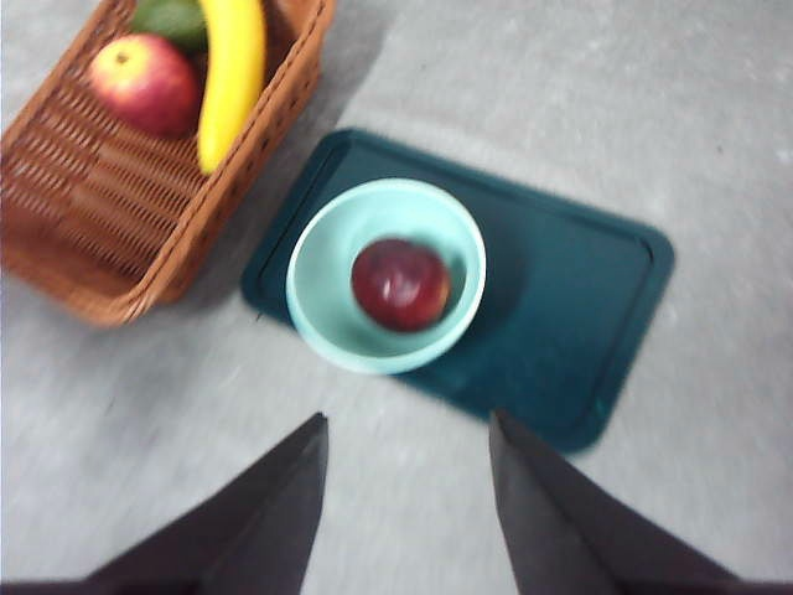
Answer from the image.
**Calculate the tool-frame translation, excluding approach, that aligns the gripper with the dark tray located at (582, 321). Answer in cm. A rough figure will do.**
Right: 11 centimetres and down: 7 centimetres

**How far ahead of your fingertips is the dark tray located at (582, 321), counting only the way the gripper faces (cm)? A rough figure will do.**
22 centimetres

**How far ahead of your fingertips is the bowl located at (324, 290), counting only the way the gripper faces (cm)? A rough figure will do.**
24 centimetres

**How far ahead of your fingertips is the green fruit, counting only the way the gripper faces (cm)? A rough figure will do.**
37 centimetres

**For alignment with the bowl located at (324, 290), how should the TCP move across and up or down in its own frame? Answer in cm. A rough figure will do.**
Left: 5 centimetres and down: 6 centimetres

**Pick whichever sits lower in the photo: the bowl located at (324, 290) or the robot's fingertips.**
The robot's fingertips

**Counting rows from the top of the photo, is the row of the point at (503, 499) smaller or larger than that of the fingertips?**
Larger

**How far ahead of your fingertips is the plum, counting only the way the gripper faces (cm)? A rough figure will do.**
20 centimetres

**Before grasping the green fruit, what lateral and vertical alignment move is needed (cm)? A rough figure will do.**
Left: 17 centimetres and up: 11 centimetres

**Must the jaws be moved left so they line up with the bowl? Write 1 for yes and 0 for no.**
1

